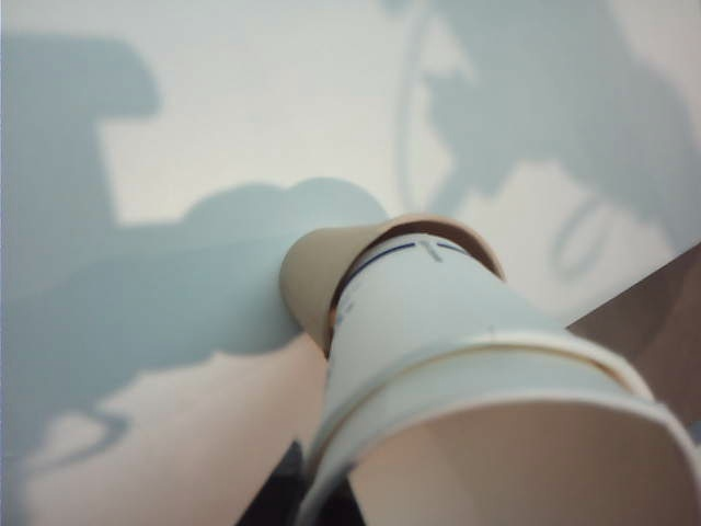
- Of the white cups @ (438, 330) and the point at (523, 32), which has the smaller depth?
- The white cups @ (438, 330).
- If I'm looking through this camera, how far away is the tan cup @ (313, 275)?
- 7.3 inches.
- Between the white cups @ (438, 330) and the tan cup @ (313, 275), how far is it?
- 4.0 inches.
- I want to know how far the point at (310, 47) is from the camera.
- 9.3 inches.
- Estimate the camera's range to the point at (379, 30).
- 9.9 inches.
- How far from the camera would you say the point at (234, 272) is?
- 9.4 inches.
